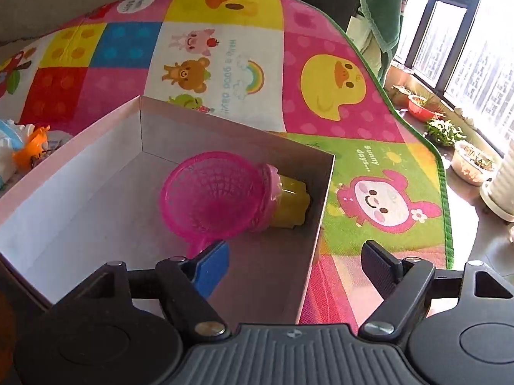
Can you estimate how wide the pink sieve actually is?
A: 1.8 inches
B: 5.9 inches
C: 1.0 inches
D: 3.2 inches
D: 3.2 inches
